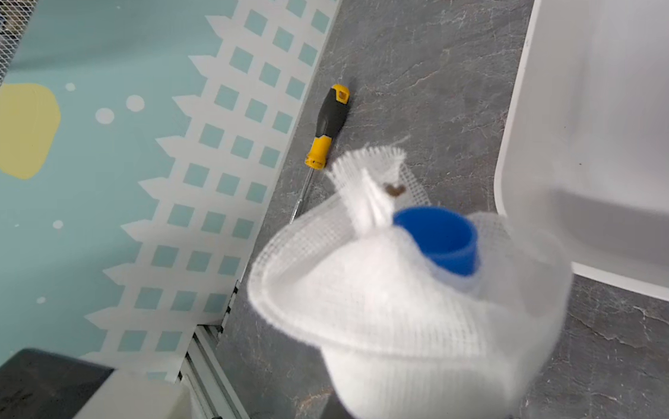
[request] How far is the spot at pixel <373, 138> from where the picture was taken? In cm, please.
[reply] 47.5 centimetres
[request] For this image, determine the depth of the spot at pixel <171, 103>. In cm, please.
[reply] 61.4 centimetres
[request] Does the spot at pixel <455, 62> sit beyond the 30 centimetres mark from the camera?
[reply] yes
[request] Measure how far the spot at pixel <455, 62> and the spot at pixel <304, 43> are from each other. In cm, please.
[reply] 36.8 centimetres
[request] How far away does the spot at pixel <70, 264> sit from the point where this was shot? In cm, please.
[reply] 60.7 centimetres
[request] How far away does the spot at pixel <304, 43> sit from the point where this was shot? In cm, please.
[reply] 69.0 centimetres
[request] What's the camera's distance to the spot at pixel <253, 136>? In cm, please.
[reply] 68.8 centimetres
